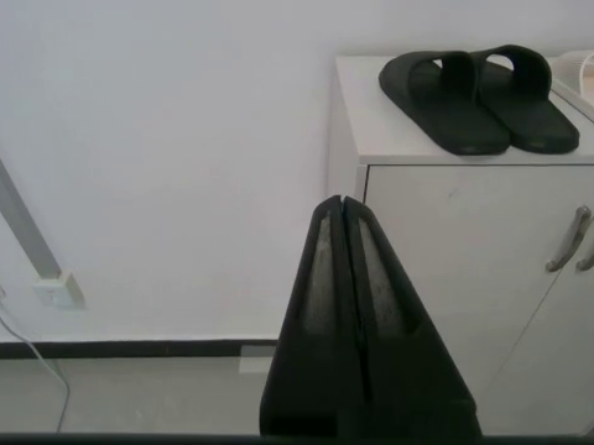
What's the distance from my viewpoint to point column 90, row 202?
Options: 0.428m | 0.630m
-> 0.630m
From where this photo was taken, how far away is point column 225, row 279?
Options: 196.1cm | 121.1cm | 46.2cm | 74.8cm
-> 74.8cm
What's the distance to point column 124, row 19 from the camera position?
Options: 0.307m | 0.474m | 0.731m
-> 0.474m
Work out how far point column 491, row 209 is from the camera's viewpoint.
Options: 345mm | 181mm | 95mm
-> 345mm
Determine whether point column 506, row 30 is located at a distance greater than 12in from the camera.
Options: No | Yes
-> Yes
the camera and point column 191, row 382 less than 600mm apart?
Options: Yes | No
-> No
